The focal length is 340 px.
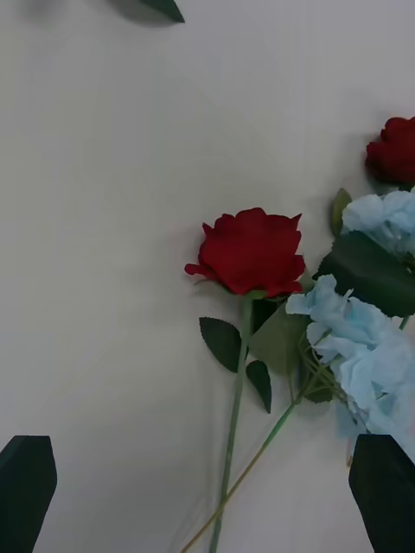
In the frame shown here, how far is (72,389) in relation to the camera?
0.241 m

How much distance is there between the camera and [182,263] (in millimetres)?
272

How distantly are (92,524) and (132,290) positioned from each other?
0.593 feet

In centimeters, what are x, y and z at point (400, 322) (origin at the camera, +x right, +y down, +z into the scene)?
(22.9, 5.4, 39.6)

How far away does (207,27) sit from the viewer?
0.874 feet

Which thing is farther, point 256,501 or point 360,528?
point 360,528

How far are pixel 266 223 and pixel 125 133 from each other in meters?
0.121

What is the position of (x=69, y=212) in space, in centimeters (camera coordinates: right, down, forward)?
(-9.3, -4.4, 23.2)

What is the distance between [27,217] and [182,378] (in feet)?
0.551

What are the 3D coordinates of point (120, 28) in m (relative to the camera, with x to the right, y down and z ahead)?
(-0.060, -0.177, 0.238)

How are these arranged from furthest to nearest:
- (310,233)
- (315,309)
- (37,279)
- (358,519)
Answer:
(358,519) → (310,233) → (315,309) → (37,279)

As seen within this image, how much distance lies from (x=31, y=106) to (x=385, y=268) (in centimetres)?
29.5

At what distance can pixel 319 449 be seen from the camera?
13.95 inches

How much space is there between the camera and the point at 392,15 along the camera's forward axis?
35.6 centimetres

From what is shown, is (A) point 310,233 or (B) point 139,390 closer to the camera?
(B) point 139,390

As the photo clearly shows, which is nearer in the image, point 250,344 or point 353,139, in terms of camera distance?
point 250,344

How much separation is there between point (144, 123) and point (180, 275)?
0.118 m

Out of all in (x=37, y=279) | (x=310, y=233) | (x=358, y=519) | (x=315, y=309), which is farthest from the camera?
(x=358, y=519)

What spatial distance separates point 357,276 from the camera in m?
0.284

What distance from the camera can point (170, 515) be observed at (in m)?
0.282

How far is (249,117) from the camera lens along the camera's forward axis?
289 millimetres

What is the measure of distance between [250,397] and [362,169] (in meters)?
0.259

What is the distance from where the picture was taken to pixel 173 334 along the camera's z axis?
0.272 metres
